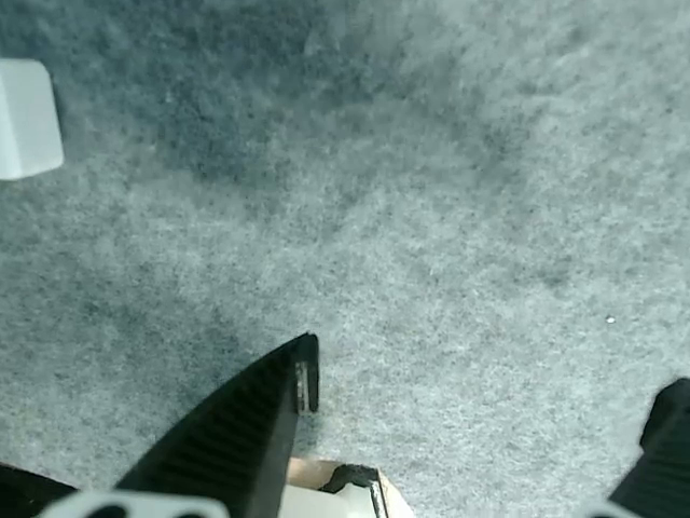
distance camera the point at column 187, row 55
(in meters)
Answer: 0.134 metres.
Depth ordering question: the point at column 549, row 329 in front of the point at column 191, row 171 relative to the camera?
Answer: No.
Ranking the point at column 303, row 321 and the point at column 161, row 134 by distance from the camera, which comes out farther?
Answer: The point at column 303, row 321.
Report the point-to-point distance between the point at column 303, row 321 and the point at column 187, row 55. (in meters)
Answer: 0.088 metres.
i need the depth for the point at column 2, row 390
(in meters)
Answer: 0.180 metres.
